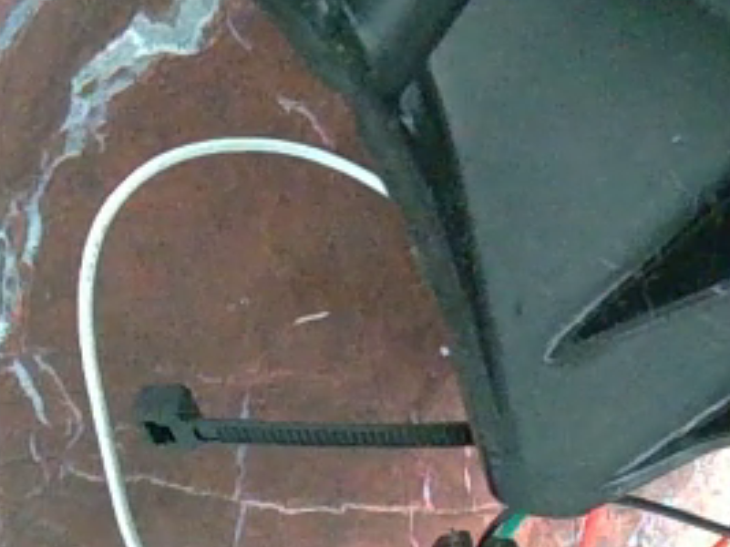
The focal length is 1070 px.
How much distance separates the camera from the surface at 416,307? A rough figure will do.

18 centimeters

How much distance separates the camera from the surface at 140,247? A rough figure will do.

19 centimeters

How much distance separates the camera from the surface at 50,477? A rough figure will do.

20 centimeters

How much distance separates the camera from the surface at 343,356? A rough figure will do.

18 centimeters

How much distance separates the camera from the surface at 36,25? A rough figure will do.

18 centimeters

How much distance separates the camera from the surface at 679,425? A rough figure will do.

12 centimeters

